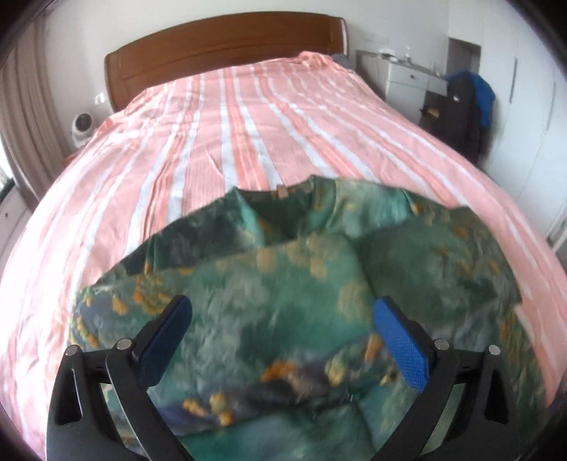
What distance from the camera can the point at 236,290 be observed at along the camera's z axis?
197 millimetres

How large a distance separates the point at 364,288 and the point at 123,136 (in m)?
1.039

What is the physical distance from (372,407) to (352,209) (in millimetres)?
255

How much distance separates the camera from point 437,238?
22.7 cm

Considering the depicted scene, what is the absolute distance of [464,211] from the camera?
254 mm

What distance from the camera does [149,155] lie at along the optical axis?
0.543 m

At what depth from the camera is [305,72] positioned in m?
1.137

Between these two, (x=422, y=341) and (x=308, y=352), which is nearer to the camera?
(x=422, y=341)

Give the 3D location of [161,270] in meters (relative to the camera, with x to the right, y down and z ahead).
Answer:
(-0.136, 0.039, 0.222)

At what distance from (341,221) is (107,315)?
1.043ft

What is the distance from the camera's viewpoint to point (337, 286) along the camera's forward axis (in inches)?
7.30

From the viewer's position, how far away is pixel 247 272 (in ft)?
0.682

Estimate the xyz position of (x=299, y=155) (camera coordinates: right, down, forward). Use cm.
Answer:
(4.4, -18.5, 48.0)

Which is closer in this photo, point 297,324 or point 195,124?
point 297,324

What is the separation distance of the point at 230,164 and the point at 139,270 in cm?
30.9

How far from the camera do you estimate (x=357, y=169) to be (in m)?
0.429

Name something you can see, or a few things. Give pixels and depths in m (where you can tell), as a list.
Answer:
- bed (248, 135): 0.572 m
- wooden headboard (226, 46)
- collar (283, 193): 0.357 m
- green landscape-print jacket (283, 284): 0.196 m

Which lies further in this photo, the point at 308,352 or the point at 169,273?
the point at 169,273
